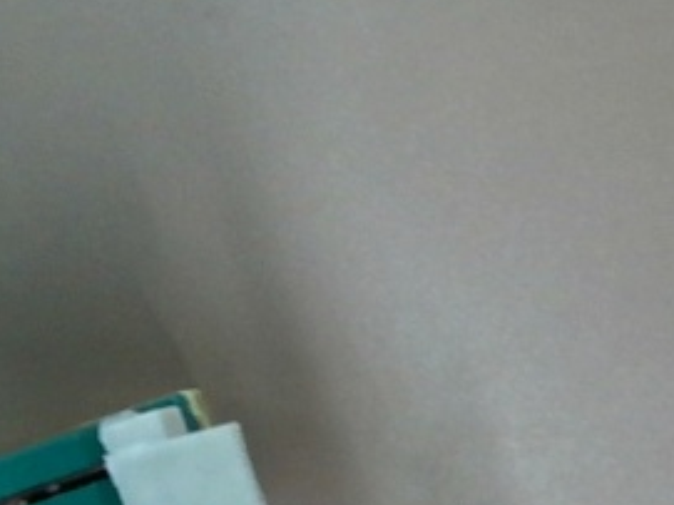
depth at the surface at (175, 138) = 10.3 inches
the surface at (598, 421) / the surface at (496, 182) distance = 2.8 inches
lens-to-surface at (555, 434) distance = 9.9 inches
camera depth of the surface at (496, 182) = 10.2 inches
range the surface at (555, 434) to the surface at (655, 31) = 4.5 inches
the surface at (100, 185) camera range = 10.2 inches
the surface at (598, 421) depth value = 9.9 inches
